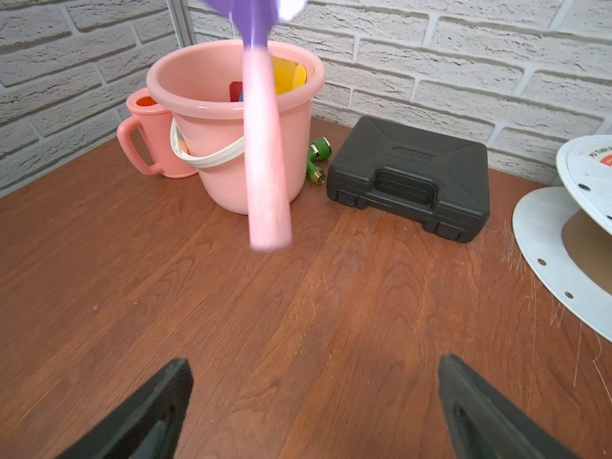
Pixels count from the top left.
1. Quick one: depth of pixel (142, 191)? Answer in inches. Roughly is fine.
roughly 18in
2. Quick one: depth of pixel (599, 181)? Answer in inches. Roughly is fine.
roughly 13in
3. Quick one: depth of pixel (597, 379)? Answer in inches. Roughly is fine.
roughly 10in
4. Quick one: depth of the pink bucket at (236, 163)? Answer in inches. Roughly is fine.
roughly 13in
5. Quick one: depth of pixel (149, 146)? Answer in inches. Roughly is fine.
roughly 18in
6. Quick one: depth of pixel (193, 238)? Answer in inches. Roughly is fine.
roughly 16in
